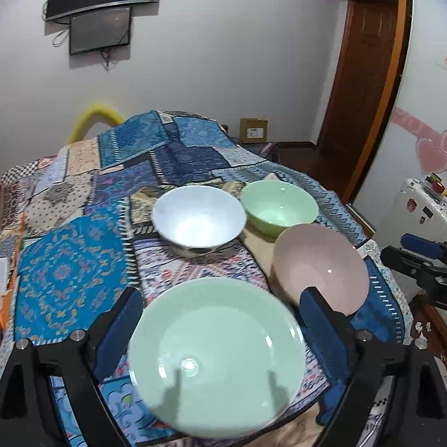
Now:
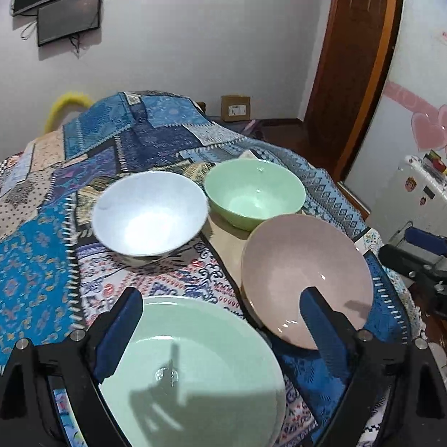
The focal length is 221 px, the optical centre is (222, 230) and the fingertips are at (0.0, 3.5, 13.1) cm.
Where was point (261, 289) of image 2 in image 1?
[285, 278]
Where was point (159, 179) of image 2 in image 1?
[205, 191]
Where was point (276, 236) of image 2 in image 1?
[297, 240]
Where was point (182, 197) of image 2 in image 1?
[223, 207]
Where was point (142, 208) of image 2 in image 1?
[189, 214]
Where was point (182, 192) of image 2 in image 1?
[223, 203]
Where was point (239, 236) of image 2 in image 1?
[267, 241]
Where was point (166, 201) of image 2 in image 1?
[210, 209]
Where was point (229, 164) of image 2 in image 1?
[257, 184]
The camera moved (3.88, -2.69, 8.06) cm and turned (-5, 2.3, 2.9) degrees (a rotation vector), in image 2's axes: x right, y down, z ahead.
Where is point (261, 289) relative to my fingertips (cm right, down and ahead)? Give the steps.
Match in image 1: (285, 278)
Lens distortion: small
Corrected for the turn = (285, 278) rotated by (5, -2.3, -2.9) degrees = (276, 255)
Shift in y = 255 − 289 = -34 px
Pixels from centre = 255 − 230 = 25 px
Depth = (focal length × move down − pixels from centre × move ahead) ÷ shift = (221 × (-2.69) − 25 × 8.06) ÷ (-34) = (-594.49 − 201.5) ÷ (-34) = -795.99 ÷ (-34) = 23.4 cm
Right of the camera ≈ 4.2 cm
Down from the camera ≈ 6.4 cm
From the fingertips = (right, down, depth) − fingertips = (4.2, 6.4, 23.4) − (0.0, 3.5, 13.1) = (4.2, 2.9, 10.3) cm
Is that point where the fingertips would close? no
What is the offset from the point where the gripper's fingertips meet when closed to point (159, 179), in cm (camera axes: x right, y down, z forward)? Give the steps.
Match in image 1: (205, 191)
Lens distortion: too large to triangulate
Estimated depth ≈ 30.3 cm
Right of the camera ≈ -9.0 cm
Down from the camera ≈ -7.4 cm
From the fingertips = (right, down, depth) − fingertips = (-9.0, -7.4, 30.3) − (0.0, 3.5, 13.1) = (-9.0, -10.9, 17.2) cm
Is that point where the fingertips would close? no
